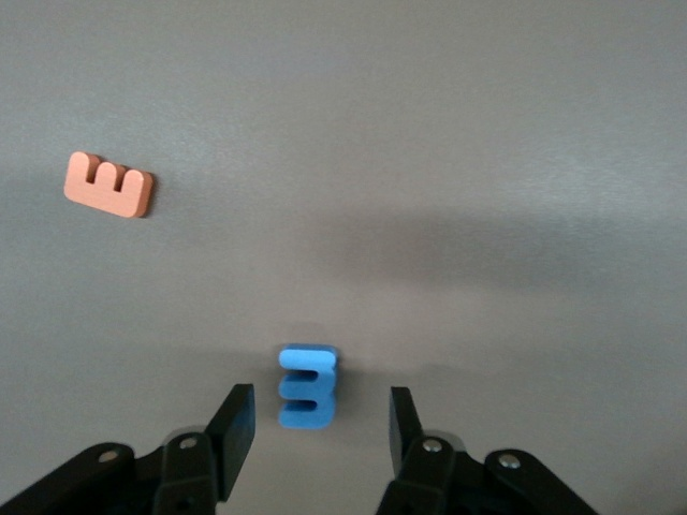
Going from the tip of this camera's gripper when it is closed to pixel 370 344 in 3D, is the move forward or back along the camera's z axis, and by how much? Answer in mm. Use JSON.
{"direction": "forward", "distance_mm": 20}

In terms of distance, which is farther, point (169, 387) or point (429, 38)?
point (169, 387)

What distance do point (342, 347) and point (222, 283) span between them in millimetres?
60

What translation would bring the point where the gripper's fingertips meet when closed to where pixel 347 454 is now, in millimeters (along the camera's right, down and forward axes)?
(11, 27, 29)

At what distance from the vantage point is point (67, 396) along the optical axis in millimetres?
191

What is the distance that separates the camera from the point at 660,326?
0.181 m

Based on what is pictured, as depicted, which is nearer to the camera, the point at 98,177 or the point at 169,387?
the point at 98,177

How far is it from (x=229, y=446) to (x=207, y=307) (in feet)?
0.235

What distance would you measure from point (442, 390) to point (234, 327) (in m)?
0.097

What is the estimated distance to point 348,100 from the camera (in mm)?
169

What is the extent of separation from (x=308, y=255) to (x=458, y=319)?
7.1 centimetres

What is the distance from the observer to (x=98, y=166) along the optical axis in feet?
0.551

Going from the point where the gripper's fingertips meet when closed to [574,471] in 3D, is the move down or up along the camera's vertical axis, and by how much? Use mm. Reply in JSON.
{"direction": "down", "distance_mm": 35}

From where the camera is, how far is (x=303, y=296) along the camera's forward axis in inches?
7.16

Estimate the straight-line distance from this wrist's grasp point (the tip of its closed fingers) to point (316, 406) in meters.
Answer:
0.020

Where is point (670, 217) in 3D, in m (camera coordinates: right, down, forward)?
(0.137, -0.019, 0.174)

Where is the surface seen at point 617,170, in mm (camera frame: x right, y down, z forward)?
(113, -38, 171)

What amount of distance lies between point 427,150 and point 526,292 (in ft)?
0.244

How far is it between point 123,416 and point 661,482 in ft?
0.826

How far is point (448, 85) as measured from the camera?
168 millimetres

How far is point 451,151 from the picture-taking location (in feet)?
0.563

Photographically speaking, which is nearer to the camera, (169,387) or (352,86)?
(352,86)

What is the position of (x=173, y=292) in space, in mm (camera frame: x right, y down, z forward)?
(-76, 13, 183)

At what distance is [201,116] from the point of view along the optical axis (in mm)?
171

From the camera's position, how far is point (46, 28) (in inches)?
6.58
